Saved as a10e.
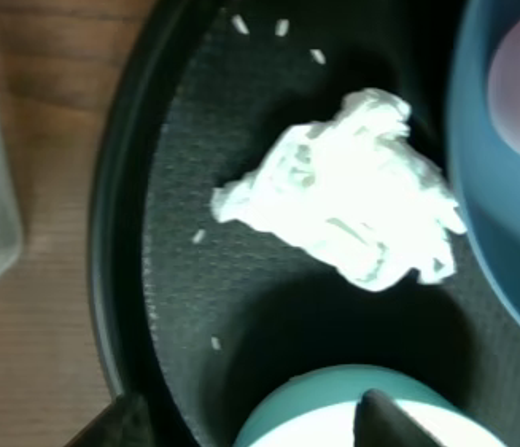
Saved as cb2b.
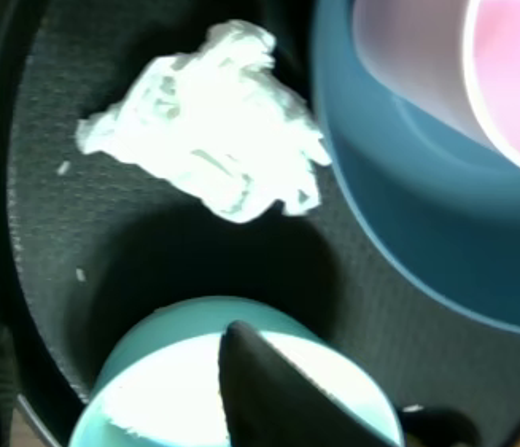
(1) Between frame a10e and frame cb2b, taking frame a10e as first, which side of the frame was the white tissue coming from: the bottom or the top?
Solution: the bottom
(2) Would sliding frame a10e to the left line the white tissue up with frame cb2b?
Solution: yes
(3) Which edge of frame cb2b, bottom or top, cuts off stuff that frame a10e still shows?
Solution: top
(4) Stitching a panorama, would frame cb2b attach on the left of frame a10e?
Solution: no
